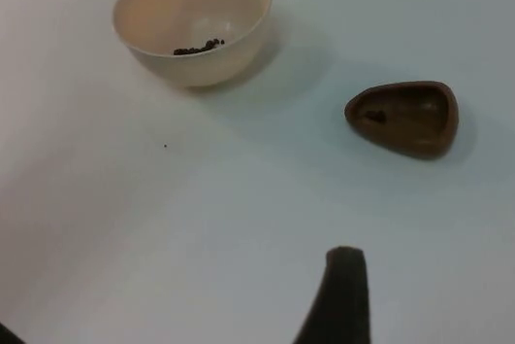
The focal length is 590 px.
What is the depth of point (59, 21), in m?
0.65
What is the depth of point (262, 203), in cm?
47.3
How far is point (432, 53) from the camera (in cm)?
57.5
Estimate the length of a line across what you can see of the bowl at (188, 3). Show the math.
Physical span ≈ 13.8 cm
Edges: (113, 21), (266, 21)
Span in pixels = 266 - 113 = 153 px
